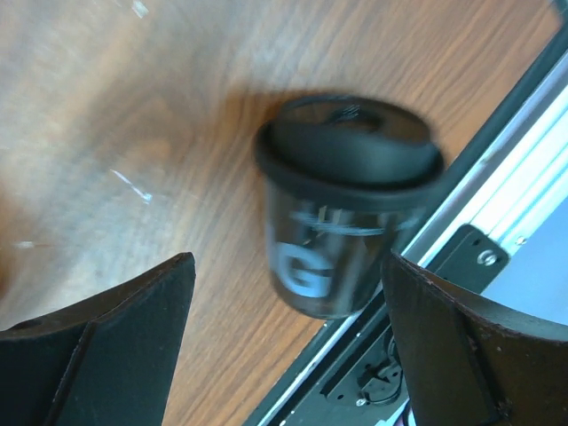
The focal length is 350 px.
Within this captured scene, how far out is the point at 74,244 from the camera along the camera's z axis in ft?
0.611

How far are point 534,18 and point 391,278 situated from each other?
201 millimetres

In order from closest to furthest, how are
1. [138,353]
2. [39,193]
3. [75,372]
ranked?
[75,372] < [138,353] < [39,193]

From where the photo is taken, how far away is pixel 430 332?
0.330 feet

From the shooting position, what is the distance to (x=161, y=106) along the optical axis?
170 mm

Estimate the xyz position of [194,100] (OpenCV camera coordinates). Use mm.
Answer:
(-48, -59, 174)

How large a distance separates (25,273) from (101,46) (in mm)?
125

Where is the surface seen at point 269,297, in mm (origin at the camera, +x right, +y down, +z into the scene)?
(-15, 56, 249)

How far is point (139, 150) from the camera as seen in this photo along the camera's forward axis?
0.577ft

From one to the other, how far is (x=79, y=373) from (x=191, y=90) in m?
0.139

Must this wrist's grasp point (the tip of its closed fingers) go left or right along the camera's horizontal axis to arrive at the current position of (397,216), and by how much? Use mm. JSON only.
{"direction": "right", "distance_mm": 48}

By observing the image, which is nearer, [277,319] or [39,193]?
[39,193]

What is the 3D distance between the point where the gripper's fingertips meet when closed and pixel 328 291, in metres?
0.040

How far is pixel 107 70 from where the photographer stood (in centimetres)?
15.6

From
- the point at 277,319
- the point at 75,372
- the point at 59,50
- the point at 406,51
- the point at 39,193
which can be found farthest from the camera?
the point at 277,319

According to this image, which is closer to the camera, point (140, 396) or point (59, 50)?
point (140, 396)

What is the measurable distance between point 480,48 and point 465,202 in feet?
0.363

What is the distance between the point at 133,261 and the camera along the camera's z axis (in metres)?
0.202

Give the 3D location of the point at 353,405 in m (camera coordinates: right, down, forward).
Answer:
(0.058, 0.174, 0.323)

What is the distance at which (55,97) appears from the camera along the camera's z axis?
15.4 centimetres

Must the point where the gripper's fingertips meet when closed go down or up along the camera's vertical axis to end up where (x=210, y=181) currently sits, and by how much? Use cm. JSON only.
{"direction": "up", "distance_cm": 3.9}

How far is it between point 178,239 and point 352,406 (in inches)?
9.31

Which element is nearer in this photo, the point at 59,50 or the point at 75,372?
the point at 75,372

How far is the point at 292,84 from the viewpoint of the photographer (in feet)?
0.610

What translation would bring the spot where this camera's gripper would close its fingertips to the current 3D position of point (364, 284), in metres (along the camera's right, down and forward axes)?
(0.039, 0.016, 0.031)

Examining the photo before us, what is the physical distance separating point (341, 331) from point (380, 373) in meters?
0.060

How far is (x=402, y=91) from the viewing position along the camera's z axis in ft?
0.686
